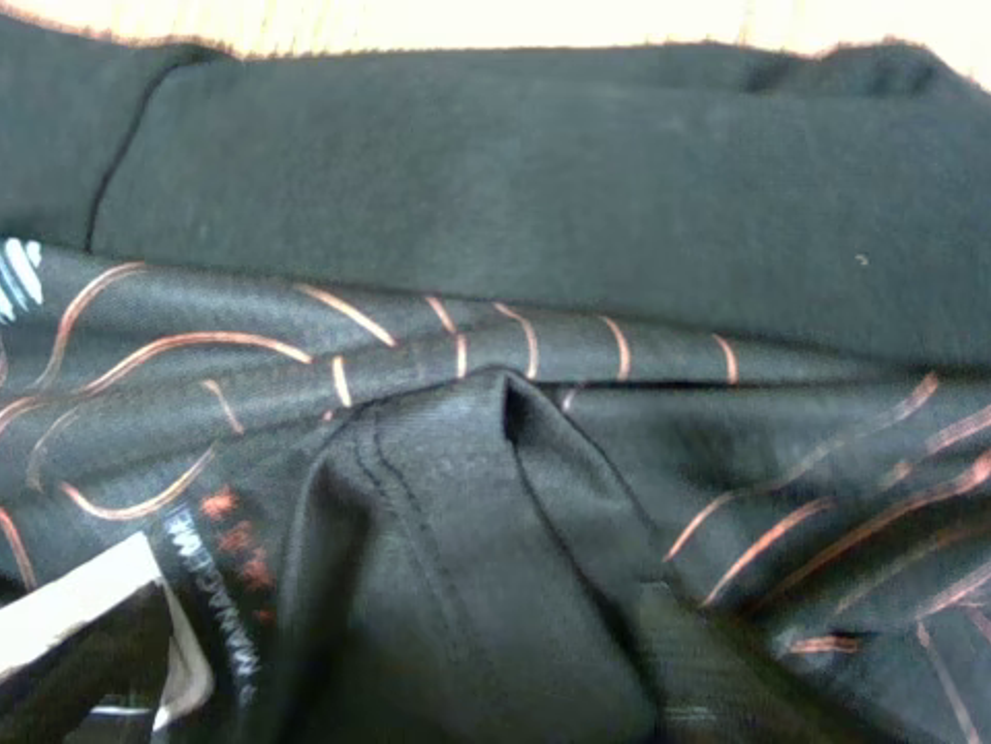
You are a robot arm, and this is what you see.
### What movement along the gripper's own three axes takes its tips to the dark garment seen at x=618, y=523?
2.9 cm to the right, then 1.5 cm up, then 0.1 cm forward

